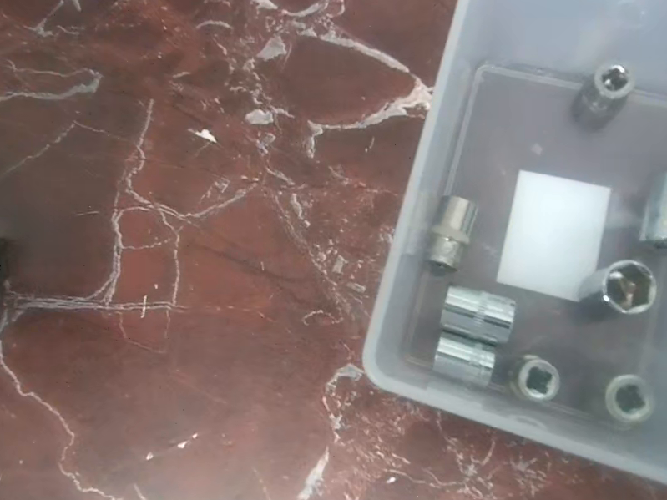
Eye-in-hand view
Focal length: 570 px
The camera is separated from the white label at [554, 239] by 23 centimeters.
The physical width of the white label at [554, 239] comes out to 4 centimeters.
